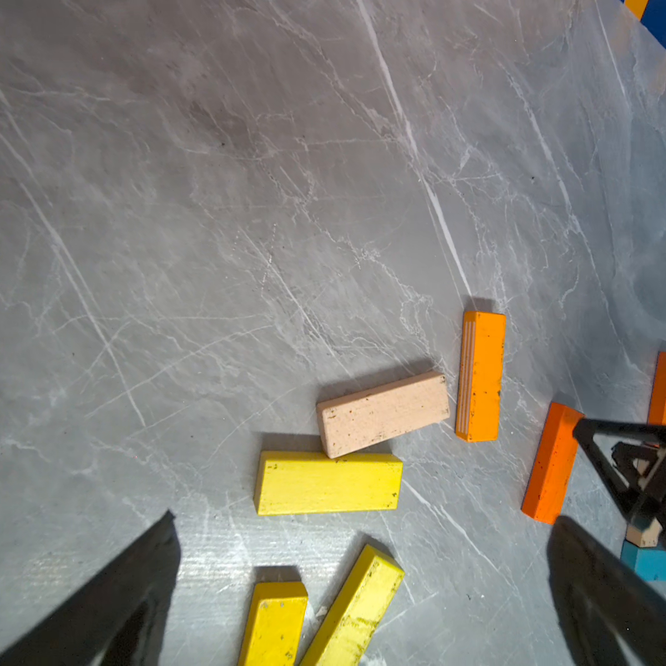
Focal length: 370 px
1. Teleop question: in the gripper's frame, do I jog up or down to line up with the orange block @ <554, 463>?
down
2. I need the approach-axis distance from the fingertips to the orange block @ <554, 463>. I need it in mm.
160 millimetres
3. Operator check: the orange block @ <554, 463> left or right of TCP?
right
